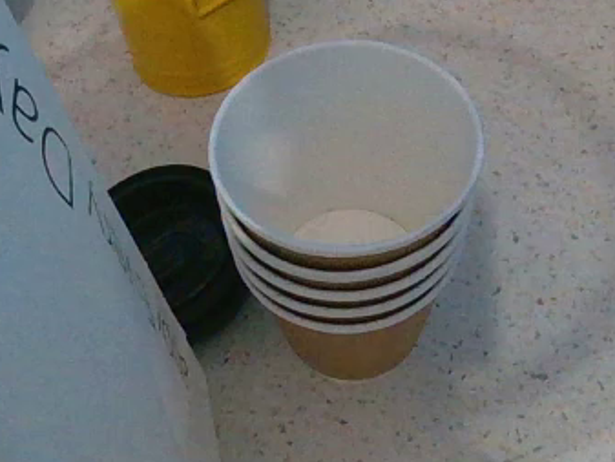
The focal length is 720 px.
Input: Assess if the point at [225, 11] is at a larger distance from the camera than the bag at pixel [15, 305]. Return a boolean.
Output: true
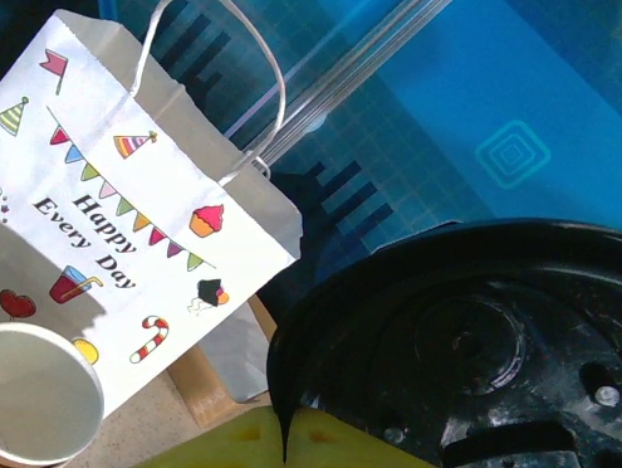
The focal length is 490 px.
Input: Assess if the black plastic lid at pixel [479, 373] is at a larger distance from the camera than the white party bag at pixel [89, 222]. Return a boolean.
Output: false
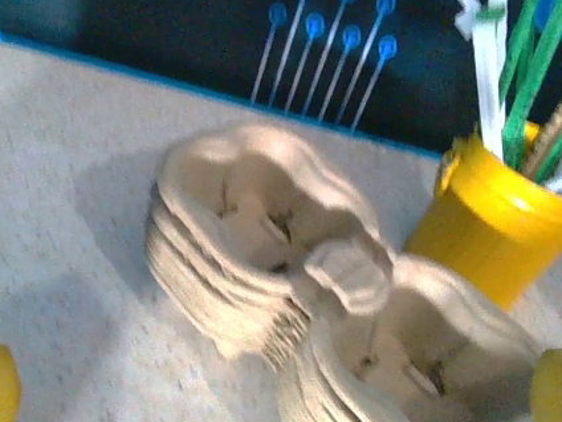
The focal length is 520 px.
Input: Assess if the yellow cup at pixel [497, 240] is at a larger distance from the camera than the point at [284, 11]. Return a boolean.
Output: false
